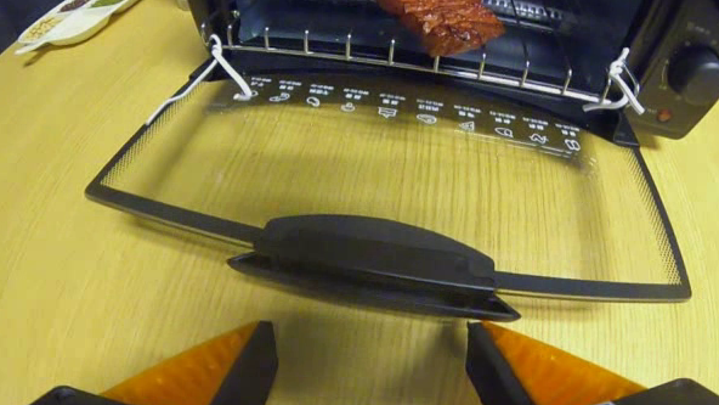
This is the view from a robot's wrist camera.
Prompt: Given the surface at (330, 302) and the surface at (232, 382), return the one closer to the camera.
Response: the surface at (232, 382)

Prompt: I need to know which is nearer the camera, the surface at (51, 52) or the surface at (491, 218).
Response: the surface at (491, 218)

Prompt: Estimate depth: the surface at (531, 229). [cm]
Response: approximately 19.0 cm

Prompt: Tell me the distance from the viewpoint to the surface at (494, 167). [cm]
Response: approximately 21.3 cm

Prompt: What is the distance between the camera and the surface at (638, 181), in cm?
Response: approximately 20.7 cm

